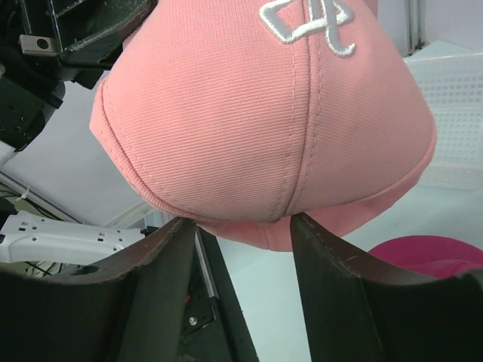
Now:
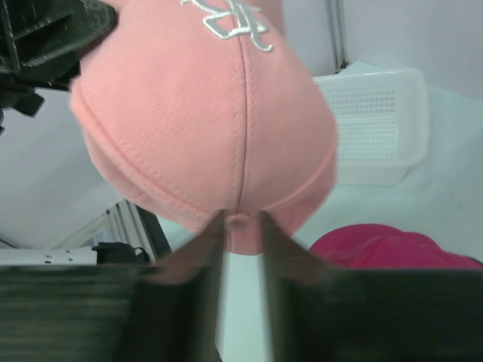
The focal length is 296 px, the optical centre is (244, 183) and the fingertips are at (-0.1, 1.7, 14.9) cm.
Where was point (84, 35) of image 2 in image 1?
[121, 16]
